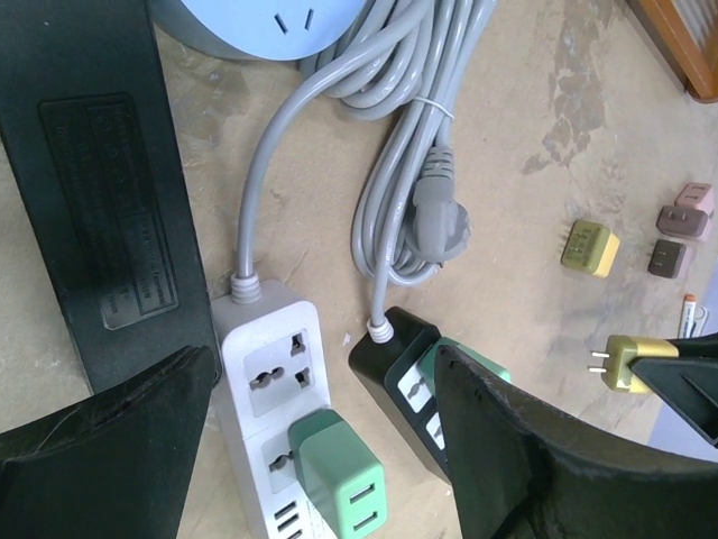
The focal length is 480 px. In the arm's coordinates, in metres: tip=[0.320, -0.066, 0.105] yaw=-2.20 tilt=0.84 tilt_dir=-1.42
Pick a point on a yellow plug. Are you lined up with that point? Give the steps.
Yellow plug: at (625, 348)
Where the gripper would land if it went straight down: (202, 284)
Error right in the picture: about 0.308 m
Error up in the picture: about -0.094 m
Picture right, in the arm's axes = (cos(yaw), sin(yaw)) = (cos(-2.20), sin(-2.20)) = (-0.589, -0.808)
Picture up, in the arm's axes = (-sin(yaw), cos(yaw)) = (0.808, -0.589)
Move = error right * picture right + error up * picture up = 0.308 * (-0.589, -0.808) + (-0.094) * (0.808, -0.589) = (-0.257, -0.193) m
Target = tip + move = (0.320, -0.066) + (-0.257, -0.193) = (0.063, -0.259) m
Length of the move = sqrt((-0.257)^2 + (-0.193)^2) = 0.321 m
Lined up (within 0.02 m)? 0.321 >= 0.02, so no
